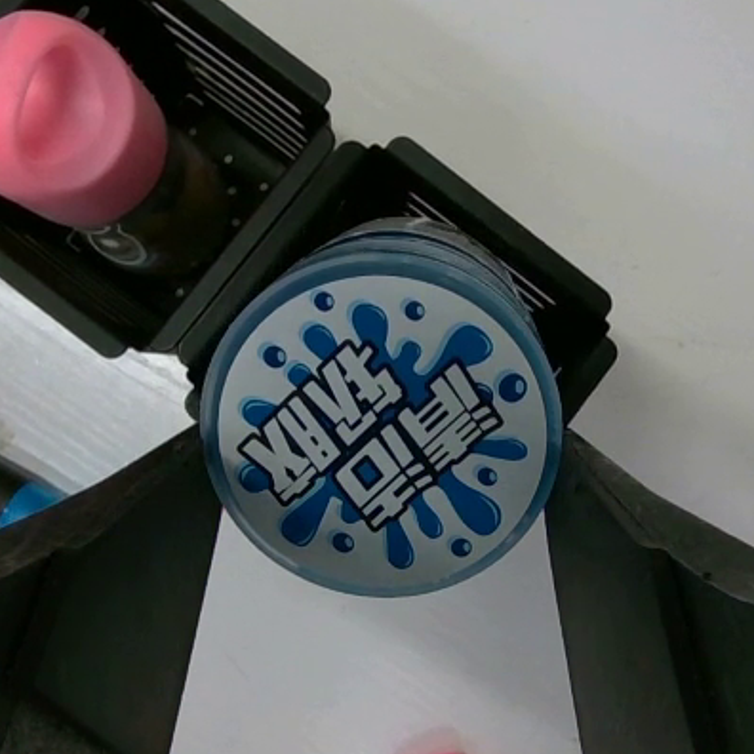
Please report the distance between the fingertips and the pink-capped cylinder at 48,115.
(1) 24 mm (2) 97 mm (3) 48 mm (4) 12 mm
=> (2) 97 mm
